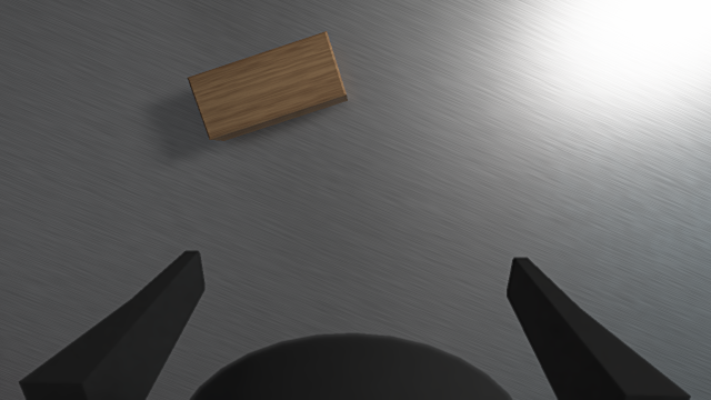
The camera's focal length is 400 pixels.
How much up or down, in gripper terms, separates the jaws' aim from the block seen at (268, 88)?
up by 0.041 m

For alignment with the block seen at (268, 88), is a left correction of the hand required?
yes

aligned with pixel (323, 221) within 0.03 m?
no

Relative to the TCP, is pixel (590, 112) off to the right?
yes

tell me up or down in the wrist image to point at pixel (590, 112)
up

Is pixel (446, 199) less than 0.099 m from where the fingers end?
no

